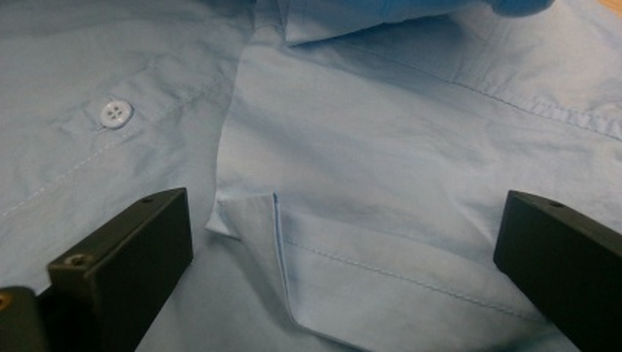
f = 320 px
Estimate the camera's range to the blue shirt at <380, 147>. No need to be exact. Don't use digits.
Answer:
four inches
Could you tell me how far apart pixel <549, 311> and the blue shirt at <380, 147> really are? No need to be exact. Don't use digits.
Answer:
two inches
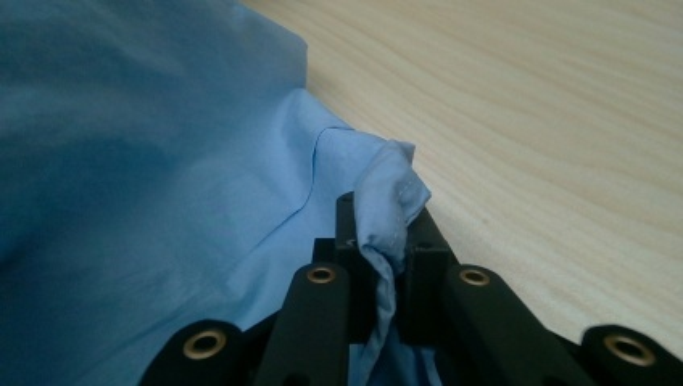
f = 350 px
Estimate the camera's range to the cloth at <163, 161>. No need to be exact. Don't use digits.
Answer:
seven inches
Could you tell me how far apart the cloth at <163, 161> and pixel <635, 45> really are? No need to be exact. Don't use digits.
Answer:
eleven inches
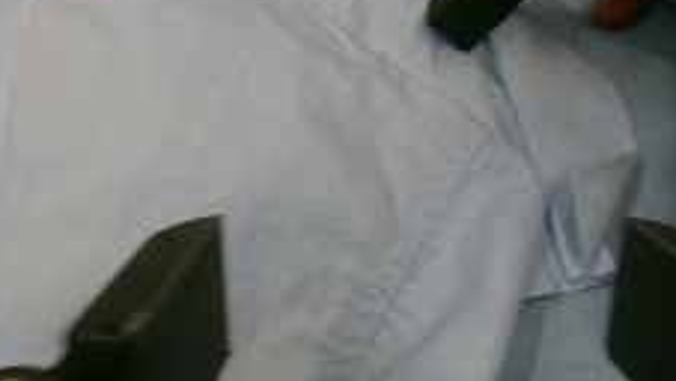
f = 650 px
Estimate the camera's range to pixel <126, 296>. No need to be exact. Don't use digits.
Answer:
three inches
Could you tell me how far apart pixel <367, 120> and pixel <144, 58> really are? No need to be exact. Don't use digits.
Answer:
three inches
